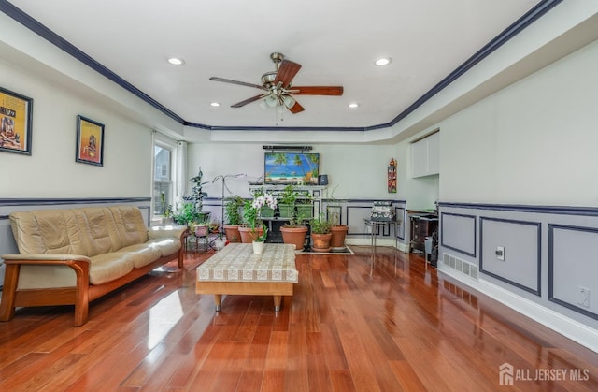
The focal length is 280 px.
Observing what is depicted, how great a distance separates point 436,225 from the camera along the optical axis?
481cm

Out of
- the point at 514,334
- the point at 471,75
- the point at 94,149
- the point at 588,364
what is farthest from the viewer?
the point at 94,149

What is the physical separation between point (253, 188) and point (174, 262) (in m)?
2.43

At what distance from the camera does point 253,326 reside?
7.90ft

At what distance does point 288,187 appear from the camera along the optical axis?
20.2 ft

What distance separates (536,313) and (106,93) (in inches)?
203

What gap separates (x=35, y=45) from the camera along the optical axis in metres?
2.52

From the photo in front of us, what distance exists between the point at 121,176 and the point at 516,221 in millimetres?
5150

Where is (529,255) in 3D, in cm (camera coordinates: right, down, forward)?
(222, 58, 273)

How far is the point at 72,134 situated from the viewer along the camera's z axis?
3.39 meters

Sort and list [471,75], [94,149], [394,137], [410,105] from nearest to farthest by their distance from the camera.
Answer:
[471,75] → [94,149] → [410,105] → [394,137]

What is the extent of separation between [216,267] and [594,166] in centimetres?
322

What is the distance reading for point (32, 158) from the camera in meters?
2.90

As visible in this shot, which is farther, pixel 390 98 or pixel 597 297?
pixel 390 98

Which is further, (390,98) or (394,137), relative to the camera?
(394,137)

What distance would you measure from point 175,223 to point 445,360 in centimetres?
516

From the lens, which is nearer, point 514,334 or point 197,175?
point 514,334

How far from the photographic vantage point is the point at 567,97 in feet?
7.91

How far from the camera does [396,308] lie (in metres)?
2.83

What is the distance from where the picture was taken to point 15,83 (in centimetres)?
271

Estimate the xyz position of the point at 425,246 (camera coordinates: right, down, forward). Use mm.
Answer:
(2062, 822, 4625)

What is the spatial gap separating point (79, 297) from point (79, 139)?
2.04m

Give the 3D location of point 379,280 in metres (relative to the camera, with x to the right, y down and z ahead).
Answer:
(1.08, 1.12, 3.79)
